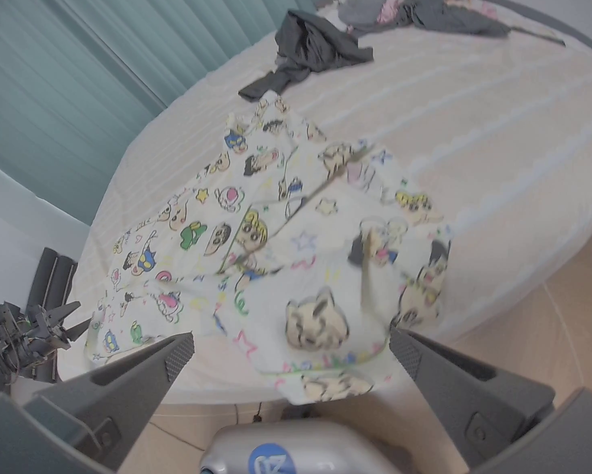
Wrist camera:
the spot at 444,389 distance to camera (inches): 2.1
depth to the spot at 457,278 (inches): 5.9
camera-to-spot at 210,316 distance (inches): 8.3
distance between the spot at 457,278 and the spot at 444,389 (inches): 5.2
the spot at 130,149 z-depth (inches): 40.7
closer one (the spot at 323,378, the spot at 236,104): spot at 323,378
